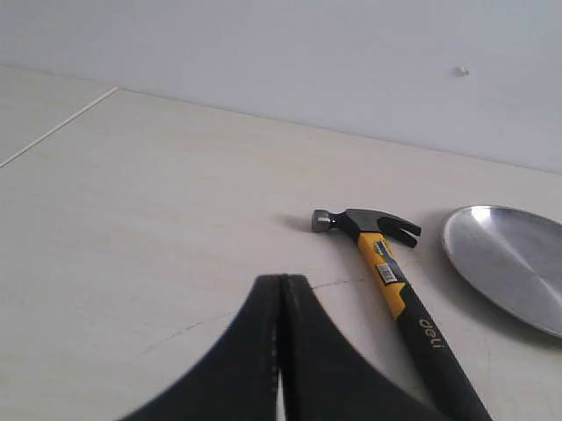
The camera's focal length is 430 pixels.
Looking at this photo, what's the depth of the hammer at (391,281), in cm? Depth: 38.3 centimetres.
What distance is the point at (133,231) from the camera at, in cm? That's 42.7 centimetres.
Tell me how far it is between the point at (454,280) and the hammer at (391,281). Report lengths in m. My estimate is 0.090 metres.
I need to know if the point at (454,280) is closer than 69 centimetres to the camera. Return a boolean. True
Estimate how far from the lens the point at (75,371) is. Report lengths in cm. It's roughly 29.6 centimetres from the lens.
